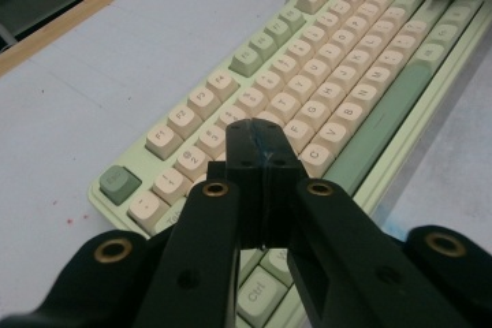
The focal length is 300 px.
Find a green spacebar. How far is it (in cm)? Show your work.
Position in the image: (349, 170)
Opposite edges: (367, 117), (392, 134)
Size in pixels = √((392 − 367)² + (134 − 117)²) = 30 px
Physical size ≈ 1.7 cm
Distance from the camera = focal length × physical size ÷ size in pixels = 300 × 1.7 ÷ 30 = 17.0 cm
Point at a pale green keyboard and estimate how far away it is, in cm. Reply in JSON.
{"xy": [345, 71], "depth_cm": 19.7}
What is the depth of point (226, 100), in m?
0.20
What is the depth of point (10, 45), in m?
1.32
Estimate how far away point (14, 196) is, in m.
0.23
